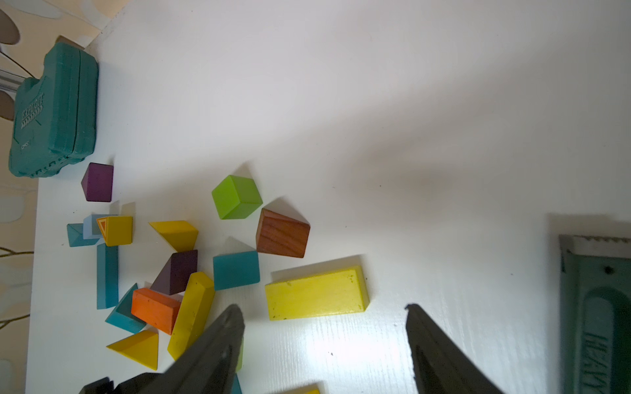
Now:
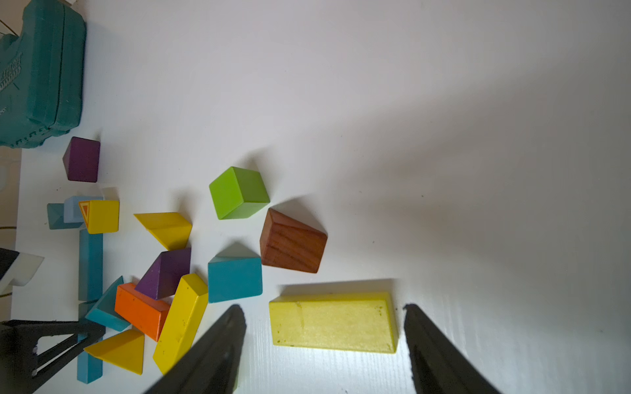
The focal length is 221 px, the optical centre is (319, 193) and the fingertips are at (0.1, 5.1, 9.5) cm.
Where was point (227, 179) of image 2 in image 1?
[226, 185]
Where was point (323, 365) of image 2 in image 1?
[311, 331]
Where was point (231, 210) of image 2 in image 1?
[230, 210]
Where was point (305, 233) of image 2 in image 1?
[292, 224]
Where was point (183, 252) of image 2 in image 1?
[191, 254]
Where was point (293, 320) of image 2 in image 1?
[285, 297]
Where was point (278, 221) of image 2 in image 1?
[268, 215]
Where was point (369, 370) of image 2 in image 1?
[347, 331]
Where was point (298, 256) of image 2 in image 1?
[286, 244]
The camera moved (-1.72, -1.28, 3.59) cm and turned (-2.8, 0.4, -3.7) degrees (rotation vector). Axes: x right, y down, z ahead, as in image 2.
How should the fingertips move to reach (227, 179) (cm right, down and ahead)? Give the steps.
Same point in image 1: (226, 185)
Lens distortion: small
Corrected for the turn = (226, 185) rotated by (2.8, -0.4, 3.7) degrees = (225, 168)
Shift in y = 168 - 179 = -11 px
Pixels from centre = 168 - 193 = -25 px
Depth = (focal length · move down - pixels from centre · move ahead) / shift = (221 · (-1.28) - (-25) · 3.59) / (-11) = (-282.88 - (-89.75)) / (-11) = -193.13 / (-11) = 17.6 cm
Right of the camera = (x - centre x) · depth / focal length = (227 - 319) · 17.6 / 221 = -7.3 cm
Down from the camera = (y - centre y) · depth / focal length = (179 - 193) · 17.6 / 221 = -1.1 cm
From the fingertips = (right, down, depth) - fingertips = (-7.3, -1.1, 17.6) - (0.1, 5.1, 9.5) = (-7.4, -6.2, 8.1) cm
Between the fingers? no
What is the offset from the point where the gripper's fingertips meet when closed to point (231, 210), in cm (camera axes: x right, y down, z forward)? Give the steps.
Same point in image 1: (230, 210)
Lens distortion: small
Corrected for the turn = (230, 210) rotated by (2.8, -0.4, 3.7) degrees = (228, 193)
Shift in y = 193 - 210 = -17 px
Pixels from centre = 193 - 193 = 0 px
Depth = (focal length · move down - pixels from centre · move ahead) / shift = (221 · (-1.28) - 0 · 3.59) / (-17) = (-282.88 - 0) / (-17) = -282.88 / (-17) = 16.6 cm
Right of the camera = (x - centre x) · depth / focal length = (231 - 319) · 16.6 / 221 = -6.6 cm
Down from the camera = (y - centre y) · depth / focal length = (210 - 193) · 16.6 / 221 = 1.3 cm
From the fingertips = (right, down, depth) - fingertips = (-6.6, 1.3, 16.6) - (0.1, 5.1, 9.5) = (-6.7, -3.8, 7.1) cm
Between the fingers? no
